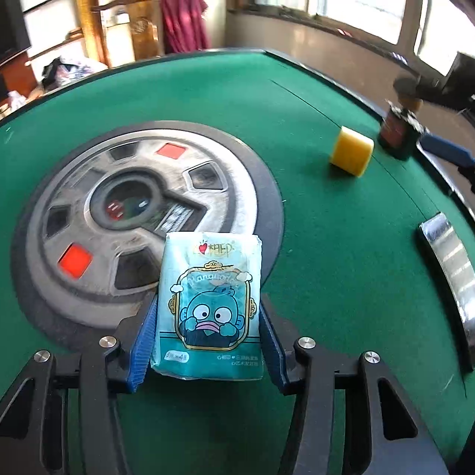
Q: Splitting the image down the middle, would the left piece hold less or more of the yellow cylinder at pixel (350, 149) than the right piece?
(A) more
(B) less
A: (B) less
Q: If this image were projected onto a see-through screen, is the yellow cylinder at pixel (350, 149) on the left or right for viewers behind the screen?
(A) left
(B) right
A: (A) left
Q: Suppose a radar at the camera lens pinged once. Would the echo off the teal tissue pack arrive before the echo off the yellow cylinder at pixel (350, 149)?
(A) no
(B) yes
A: (B) yes
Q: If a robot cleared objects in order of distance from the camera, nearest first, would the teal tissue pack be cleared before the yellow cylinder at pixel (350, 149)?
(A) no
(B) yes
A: (B) yes
